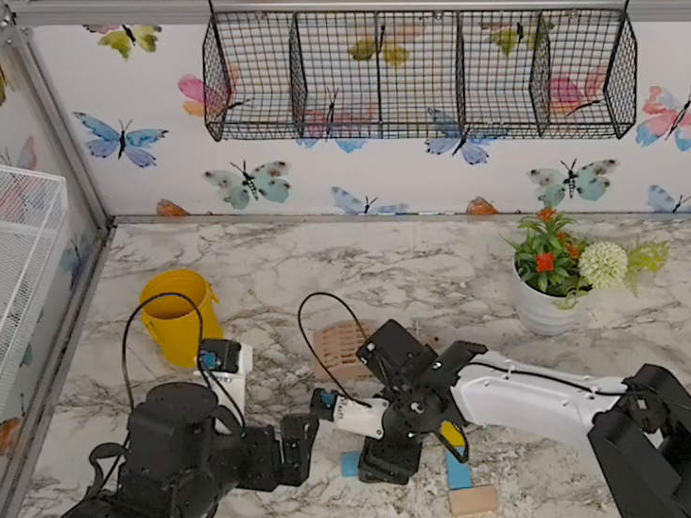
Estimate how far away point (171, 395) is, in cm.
58.3
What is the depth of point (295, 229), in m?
1.233
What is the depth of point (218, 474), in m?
0.629
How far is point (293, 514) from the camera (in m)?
0.906
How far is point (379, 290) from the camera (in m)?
1.136
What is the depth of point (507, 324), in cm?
109.2
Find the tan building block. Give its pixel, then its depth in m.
(471, 498), 0.908 m
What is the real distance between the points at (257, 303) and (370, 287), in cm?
17.9
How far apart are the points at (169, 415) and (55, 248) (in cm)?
32.6
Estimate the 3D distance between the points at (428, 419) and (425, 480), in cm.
23.5
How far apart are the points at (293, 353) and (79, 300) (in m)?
0.403
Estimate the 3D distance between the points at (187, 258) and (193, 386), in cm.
62.1
